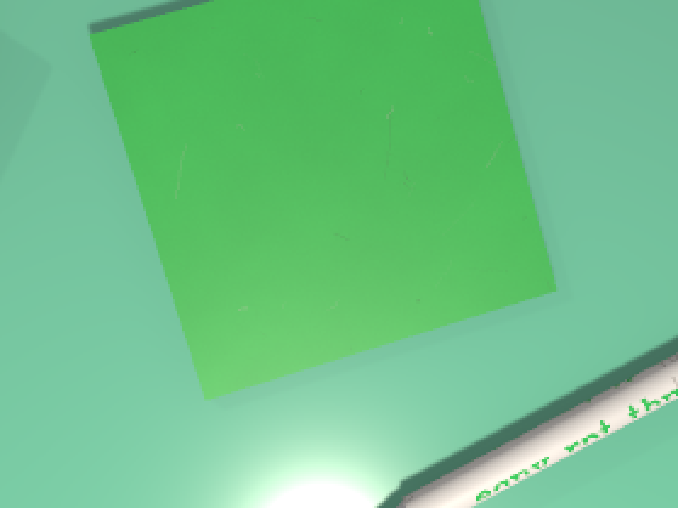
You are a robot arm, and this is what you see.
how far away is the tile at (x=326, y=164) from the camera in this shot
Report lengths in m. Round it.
Maybe 0.31 m.
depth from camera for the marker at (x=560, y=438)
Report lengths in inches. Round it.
Its depth is about 12 in.
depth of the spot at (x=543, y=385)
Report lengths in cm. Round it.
33 cm, roughly.
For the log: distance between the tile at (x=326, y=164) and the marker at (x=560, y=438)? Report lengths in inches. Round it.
My estimate is 4 in.
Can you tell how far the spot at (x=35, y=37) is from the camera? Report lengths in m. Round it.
Maybe 0.30 m.
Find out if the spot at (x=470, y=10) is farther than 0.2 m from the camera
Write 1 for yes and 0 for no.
1
